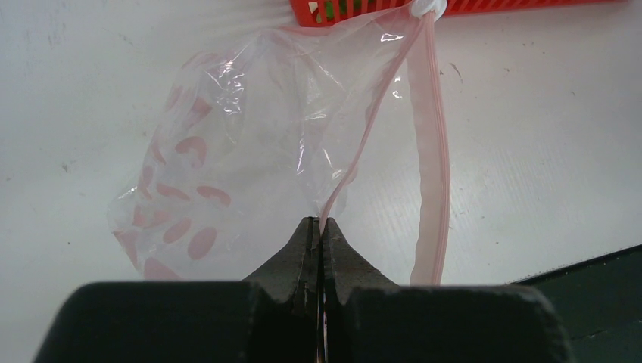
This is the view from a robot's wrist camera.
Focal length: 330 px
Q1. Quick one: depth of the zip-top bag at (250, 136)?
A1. 13.7 inches

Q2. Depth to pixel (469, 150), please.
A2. 13.6 inches

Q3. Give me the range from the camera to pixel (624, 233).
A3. 12.9 inches

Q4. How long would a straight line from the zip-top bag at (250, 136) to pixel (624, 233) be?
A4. 15.5 inches

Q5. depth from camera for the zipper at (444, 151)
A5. 13.6 inches

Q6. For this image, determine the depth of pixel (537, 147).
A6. 13.5 inches

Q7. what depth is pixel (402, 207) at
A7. 13.4 inches

